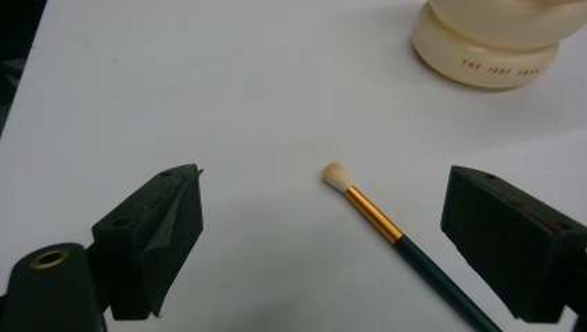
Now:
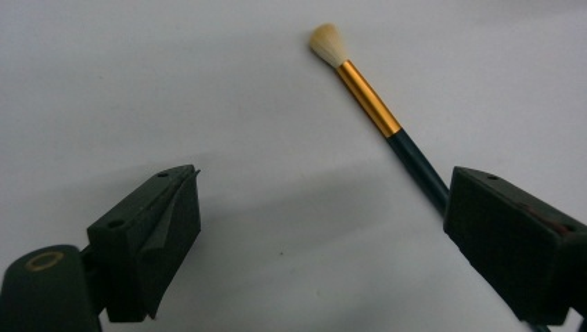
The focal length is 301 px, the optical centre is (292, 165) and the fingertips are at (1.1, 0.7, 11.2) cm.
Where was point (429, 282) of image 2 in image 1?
out of view
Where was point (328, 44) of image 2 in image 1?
[336, 175]
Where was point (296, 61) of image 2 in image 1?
[312, 189]
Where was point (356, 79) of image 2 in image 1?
[361, 200]
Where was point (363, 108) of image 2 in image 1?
[370, 222]
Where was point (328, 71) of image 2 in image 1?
[339, 195]
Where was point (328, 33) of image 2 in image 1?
[335, 168]
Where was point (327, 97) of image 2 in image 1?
[339, 215]
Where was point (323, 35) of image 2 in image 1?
[331, 169]
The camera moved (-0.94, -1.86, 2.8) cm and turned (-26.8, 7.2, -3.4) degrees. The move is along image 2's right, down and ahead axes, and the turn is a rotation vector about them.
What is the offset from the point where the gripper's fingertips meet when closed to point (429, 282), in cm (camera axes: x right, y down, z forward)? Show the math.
Match in image 1: out of view, so can't triangulate
Estimated depth ≈ 12.2 cm
Right of the camera = (x - centre x) · depth / focal length = (429 - 292) · 12.2 / 301 = 5.6 cm
Down from the camera = (y - centre y) · depth / focal length = (282 - 165) · 12.2 / 301 = 4.7 cm
Offset = (right, down, depth) - fingertips = (5.6, 4.7, 12.2) - (1.1, 0.7, 11.2) = (4.5, 4.0, 1.0) cm
Between the fingers? no
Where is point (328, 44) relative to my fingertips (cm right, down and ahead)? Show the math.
Match in image 1: (336, 175)
Lens distortion: small
Corrected for the turn = (336, 175) rotated by (26.8, -7.2, 3.4) degrees = (303, 28)
Disparity in x = 303 - 328 = -25 px
Pixels from centre = 303 - 292 = 11 px
Depth = (focal length · move right - pixels from centre · move ahead) / disparity = (301 · (-0.94) - 11 · 2.8) / (-25) = (-282.94 - 30.8) / (-25) = -313.74 / (-25) = 12.5 cm
Right of the camera = (x - centre x) · depth / focal length = (328 - 292) · 12.5 / 301 = 1.5 cm
Down from the camera = (y - centre y) · depth / focal length = (44 - 165) · 12.5 / 301 = -5.0 cm
Offset = (right, down, depth) - fingertips = (1.5, -5.0, 12.5) - (1.1, 0.7, 11.2) = (0.4, -5.7, 1.3) cm
Between the fingers? no
